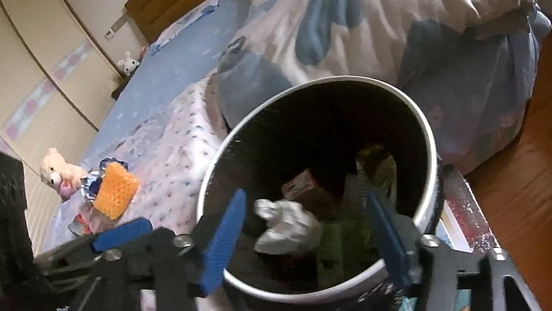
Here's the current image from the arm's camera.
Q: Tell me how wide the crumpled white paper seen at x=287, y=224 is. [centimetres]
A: roughly 5.5 cm
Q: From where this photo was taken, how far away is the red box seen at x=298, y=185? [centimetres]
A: roughly 29.7 cm
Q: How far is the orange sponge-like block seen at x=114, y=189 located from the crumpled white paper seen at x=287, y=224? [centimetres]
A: roughly 25.9 cm
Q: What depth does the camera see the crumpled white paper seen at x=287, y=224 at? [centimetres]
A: roughly 23.0 cm
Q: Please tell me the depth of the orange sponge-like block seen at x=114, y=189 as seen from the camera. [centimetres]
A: roughly 27.9 cm
